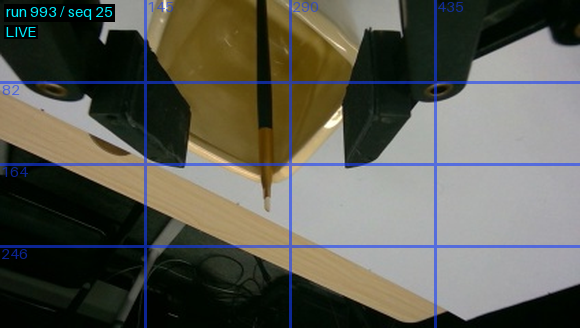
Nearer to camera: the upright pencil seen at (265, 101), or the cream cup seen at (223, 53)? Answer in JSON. {"result": "upright pencil"}
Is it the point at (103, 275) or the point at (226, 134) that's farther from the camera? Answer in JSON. {"result": "point at (103, 275)"}
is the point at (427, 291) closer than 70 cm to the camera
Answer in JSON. {"result": true}
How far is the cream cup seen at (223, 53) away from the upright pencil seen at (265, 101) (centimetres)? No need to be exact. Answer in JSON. {"result_cm": 9}
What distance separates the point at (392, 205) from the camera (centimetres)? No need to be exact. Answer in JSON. {"result_cm": 31}
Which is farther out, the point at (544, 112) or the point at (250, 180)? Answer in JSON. {"result": "point at (250, 180)"}
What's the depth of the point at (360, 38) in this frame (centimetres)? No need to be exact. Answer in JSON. {"result_cm": 21}
